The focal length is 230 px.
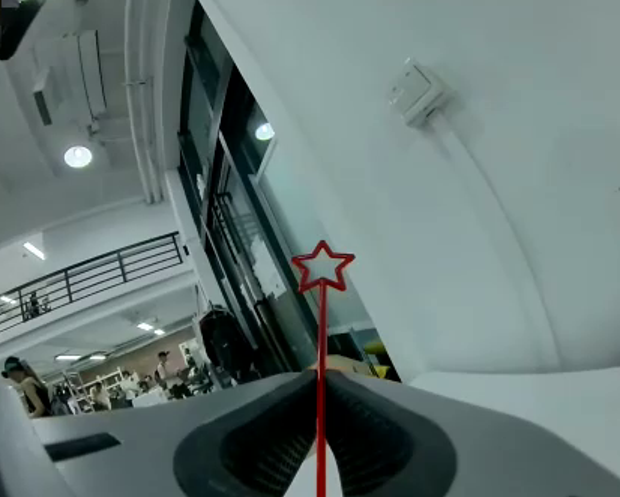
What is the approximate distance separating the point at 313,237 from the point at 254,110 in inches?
45.64

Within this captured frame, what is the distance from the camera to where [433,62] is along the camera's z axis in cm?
28.6

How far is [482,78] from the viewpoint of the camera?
0.239 metres

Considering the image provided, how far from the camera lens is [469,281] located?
13.52 inches

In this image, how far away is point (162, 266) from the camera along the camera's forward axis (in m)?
4.097

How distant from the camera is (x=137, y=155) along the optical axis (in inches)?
138.36

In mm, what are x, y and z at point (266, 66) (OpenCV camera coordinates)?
(-150, -610, 645)

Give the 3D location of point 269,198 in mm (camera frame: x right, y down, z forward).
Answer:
(-301, -368, 1649)

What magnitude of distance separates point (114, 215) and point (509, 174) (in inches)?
227.93

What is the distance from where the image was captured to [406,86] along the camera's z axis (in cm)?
31.5

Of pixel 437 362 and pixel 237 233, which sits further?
pixel 237 233

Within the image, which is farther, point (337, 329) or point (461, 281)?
point (337, 329)

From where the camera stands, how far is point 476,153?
28.8 centimetres

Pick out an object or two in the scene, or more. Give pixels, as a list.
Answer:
- red star stick (320, 371)

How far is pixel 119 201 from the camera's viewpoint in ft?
12.914

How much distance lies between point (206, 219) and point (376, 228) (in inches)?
113.35

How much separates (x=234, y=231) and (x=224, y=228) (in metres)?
0.172

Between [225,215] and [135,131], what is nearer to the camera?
[225,215]
